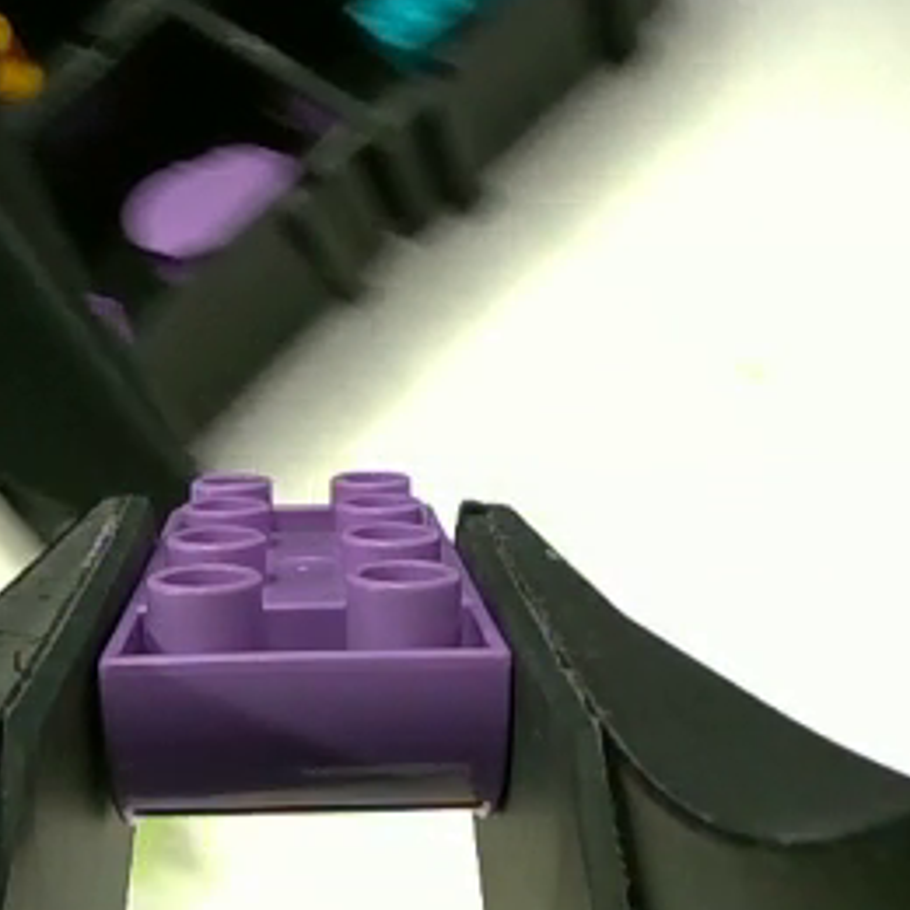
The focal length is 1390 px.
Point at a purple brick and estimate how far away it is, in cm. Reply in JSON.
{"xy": [302, 656], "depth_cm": 10.6}
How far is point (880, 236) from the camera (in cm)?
47.3
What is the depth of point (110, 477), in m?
0.23
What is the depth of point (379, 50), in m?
0.57
